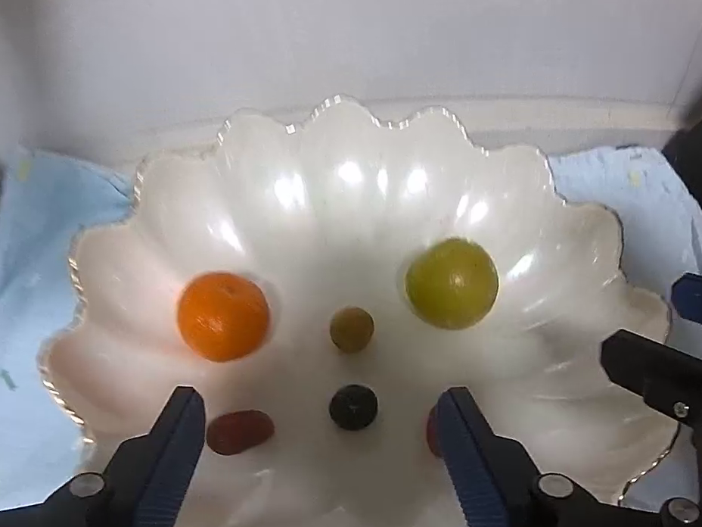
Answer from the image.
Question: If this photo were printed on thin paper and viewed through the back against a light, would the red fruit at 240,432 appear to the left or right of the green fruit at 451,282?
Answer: Right.

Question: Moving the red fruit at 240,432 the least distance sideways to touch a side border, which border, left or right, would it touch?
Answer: Left.

